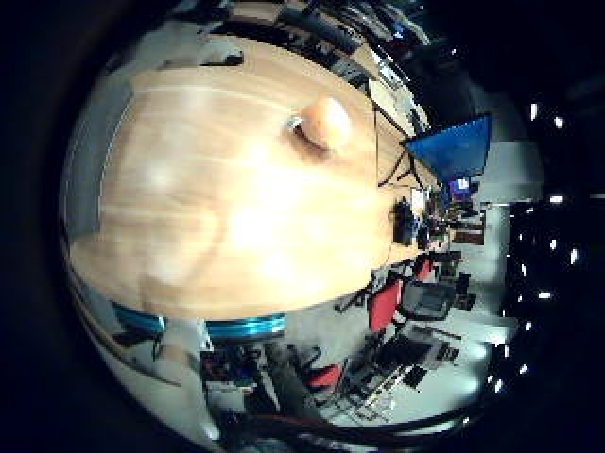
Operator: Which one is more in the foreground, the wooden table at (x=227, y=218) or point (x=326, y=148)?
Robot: wooden table at (x=227, y=218)
